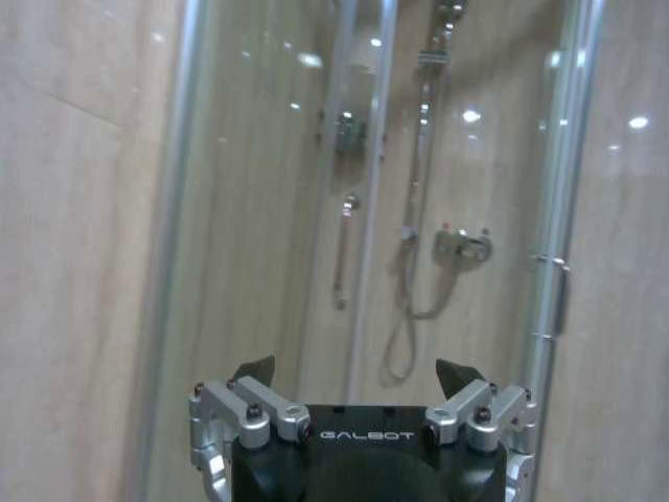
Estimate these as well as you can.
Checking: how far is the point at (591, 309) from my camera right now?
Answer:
Looks like 1135 millimeters.
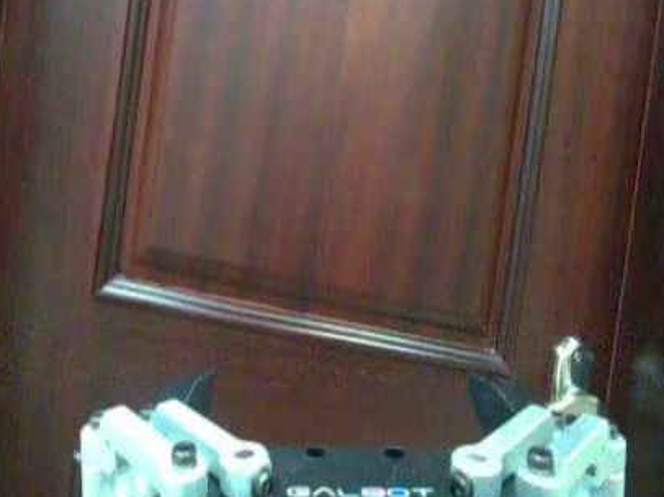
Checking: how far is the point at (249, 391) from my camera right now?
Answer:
Looks like 561 millimeters.
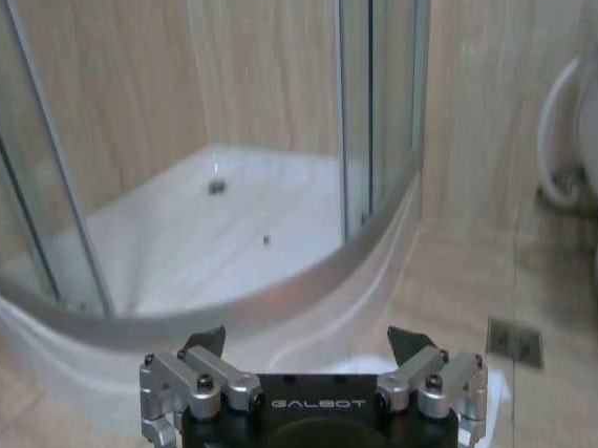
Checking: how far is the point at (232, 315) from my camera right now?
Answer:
Looks like 606 millimeters.
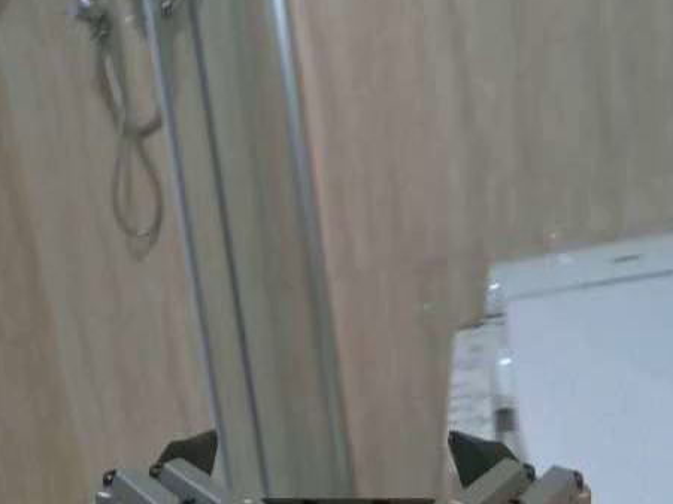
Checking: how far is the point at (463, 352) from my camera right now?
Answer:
Looks like 853 millimeters.
